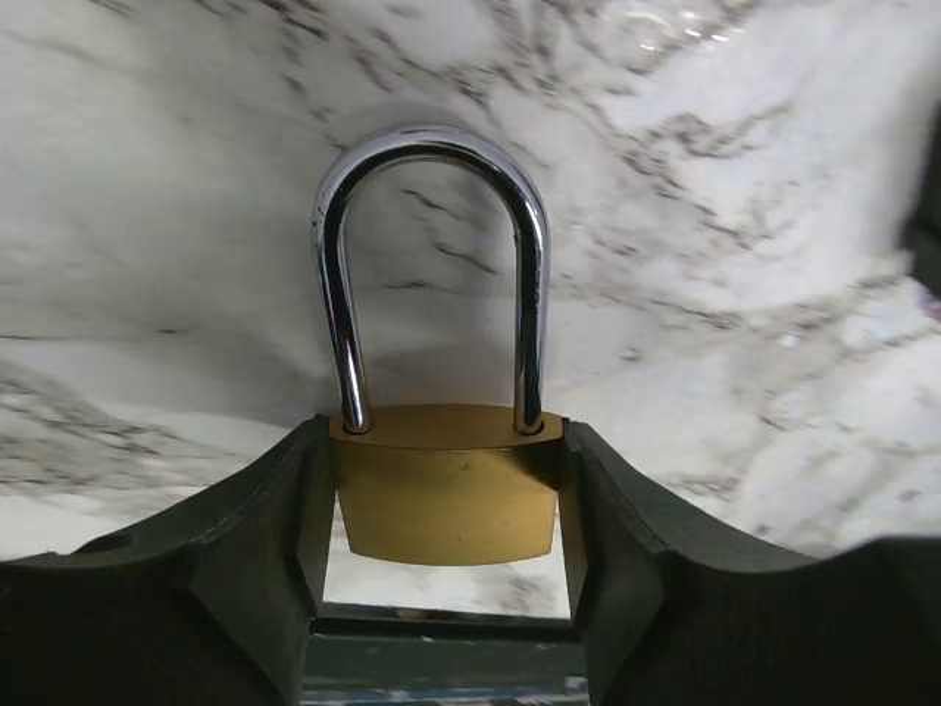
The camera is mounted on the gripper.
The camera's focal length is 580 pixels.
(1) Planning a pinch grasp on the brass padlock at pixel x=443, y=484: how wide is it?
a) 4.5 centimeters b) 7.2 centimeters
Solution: a
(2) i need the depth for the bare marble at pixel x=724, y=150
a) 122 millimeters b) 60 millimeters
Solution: a
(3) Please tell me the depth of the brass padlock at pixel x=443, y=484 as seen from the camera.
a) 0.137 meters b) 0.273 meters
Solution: a
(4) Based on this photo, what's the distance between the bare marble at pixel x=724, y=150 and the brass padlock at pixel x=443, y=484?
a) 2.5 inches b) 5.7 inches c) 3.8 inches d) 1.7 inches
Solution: c
